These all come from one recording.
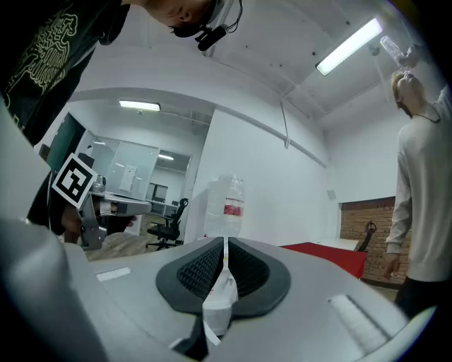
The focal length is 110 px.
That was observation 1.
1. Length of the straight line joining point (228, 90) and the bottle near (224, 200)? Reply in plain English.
The distance separating point (228, 90) and the bottle near (224, 200) is roughly 1.36 m.
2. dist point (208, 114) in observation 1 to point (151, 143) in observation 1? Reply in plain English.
The distance of point (208, 114) in observation 1 from point (151, 143) in observation 1 is about 2.20 m.
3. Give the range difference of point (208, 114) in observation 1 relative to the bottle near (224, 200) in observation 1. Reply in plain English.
Behind the bottle near (224, 200) in observation 1, at a greater camera distance, sits point (208, 114) in observation 1, by 0.51 m.
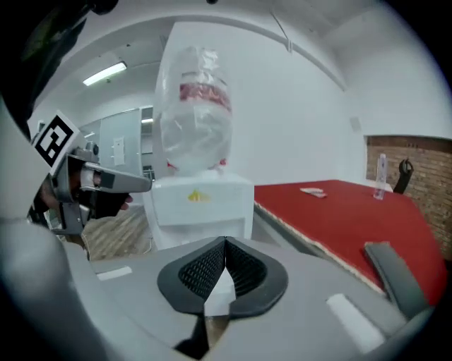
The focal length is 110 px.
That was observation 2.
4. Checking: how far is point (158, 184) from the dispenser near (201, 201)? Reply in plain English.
As the crow flies, point (158, 184) to the dispenser near (201, 201) is 0.11 m.
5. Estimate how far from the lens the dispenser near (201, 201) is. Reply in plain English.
The camera sees the dispenser near (201, 201) at a depth of 0.24 m.
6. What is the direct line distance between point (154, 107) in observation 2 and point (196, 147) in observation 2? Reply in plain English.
Measured point to point, point (154, 107) in observation 2 and point (196, 147) in observation 2 are 0.45 m apart.
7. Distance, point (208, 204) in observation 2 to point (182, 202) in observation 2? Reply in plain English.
The segment joining point (208, 204) in observation 2 and point (182, 202) in observation 2 has a length of 0.06 m.
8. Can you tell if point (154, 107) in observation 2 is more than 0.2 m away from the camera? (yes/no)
Yes.
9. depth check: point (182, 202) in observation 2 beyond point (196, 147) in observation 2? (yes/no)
No.
